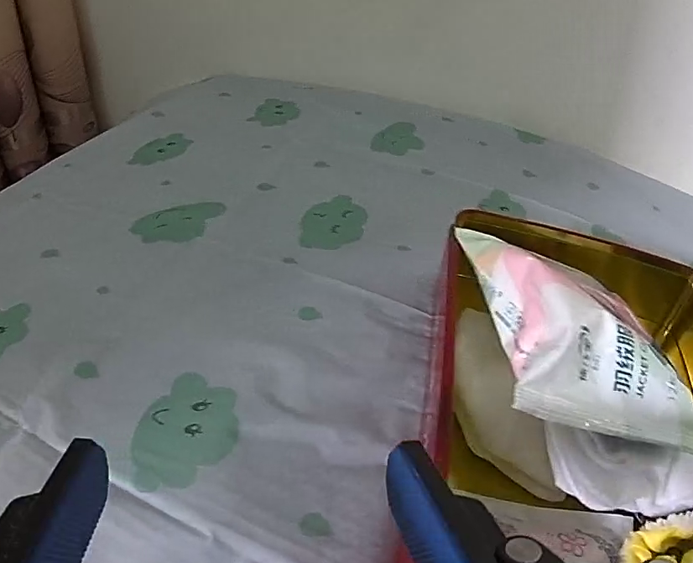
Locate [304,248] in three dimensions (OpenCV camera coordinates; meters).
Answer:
(-0.027, -0.021, 0.325)

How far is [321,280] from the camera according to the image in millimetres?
303

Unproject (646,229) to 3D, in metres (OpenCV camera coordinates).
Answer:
(0.266, -0.047, 0.396)

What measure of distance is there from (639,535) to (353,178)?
1.045 ft

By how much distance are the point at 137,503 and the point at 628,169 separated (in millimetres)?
520

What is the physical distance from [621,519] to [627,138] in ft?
1.318

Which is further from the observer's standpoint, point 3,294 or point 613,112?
point 613,112

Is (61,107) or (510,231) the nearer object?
(510,231)

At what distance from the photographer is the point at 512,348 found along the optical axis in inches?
8.04

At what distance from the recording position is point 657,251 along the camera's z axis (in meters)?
0.376

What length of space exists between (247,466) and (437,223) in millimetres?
230

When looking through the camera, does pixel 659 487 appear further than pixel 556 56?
No

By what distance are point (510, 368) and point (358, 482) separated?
8.0 cm

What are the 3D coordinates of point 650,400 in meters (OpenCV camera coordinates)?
(0.114, 0.041, 0.162)

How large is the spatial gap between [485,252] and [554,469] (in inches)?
4.12

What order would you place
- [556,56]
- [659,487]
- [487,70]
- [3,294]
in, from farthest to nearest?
[487,70]
[556,56]
[3,294]
[659,487]

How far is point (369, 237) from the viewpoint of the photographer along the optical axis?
1.124 feet

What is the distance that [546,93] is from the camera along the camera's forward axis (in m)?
0.471

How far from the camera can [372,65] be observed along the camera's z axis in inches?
20.80

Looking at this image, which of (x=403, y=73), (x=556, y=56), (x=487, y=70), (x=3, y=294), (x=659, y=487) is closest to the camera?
(x=659, y=487)

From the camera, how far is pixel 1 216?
32.0 centimetres

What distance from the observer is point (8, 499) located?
16.2cm

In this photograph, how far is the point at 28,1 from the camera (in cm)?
53.7
